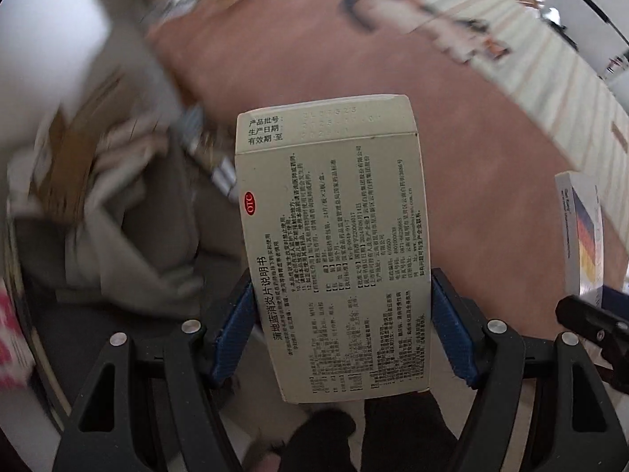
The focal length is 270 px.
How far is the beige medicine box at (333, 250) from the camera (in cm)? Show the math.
Physical span: about 6.7 cm
Edges: (248, 260), (428, 240)
Span in pixels = sqrt((428 - 248)^2 + (260 - 240)^2) = 181 px
Depth = focal length * physical span / span in pixels = 270 * 6.7 / 181 = 10.0 cm
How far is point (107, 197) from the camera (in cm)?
38.3
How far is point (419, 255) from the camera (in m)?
0.097
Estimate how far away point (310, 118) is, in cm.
9.7
